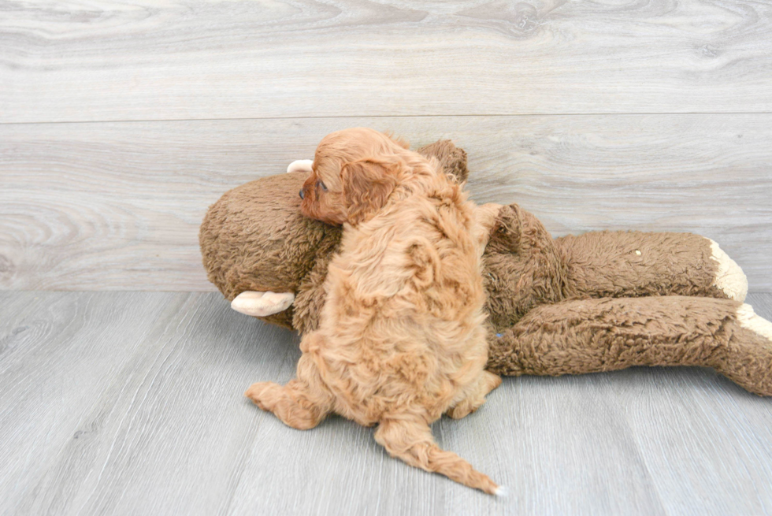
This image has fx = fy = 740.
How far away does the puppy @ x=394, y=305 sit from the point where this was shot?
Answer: 23.3 inches
